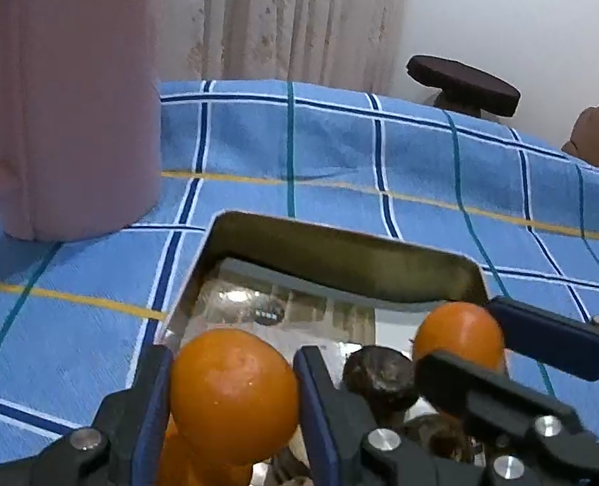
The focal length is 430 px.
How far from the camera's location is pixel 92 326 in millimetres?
200

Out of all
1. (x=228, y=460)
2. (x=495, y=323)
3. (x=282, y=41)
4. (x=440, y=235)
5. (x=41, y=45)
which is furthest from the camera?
(x=282, y=41)

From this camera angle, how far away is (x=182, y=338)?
0.674 ft

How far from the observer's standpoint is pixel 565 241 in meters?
0.366

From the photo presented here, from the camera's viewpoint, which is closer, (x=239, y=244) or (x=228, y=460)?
(x=228, y=460)

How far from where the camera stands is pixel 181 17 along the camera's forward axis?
1035 millimetres

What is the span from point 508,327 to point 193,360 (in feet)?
0.365

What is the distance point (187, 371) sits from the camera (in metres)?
0.102

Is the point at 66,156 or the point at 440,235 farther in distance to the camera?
the point at 440,235

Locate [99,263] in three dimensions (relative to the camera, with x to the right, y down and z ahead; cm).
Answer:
(-12.2, 1.2, 24.2)

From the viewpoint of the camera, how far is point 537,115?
90.55 inches

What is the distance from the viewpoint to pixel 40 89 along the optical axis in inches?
7.67

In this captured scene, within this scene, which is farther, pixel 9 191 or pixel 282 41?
pixel 282 41

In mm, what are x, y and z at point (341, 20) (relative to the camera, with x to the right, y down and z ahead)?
(233, -1045, 1821)

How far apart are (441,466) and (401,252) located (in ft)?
0.528

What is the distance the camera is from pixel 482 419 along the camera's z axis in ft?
0.328

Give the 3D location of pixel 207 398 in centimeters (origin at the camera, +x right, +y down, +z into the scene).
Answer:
(-2.1, 3.8, 9.7)

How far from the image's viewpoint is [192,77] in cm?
116.5

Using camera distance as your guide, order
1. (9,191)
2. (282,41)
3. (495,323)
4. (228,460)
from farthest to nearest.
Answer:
(282,41), (9,191), (495,323), (228,460)

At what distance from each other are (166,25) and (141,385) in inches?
46.36

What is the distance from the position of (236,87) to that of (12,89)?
0.218 meters

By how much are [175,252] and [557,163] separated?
15.05 inches

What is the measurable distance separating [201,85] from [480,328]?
1.087ft
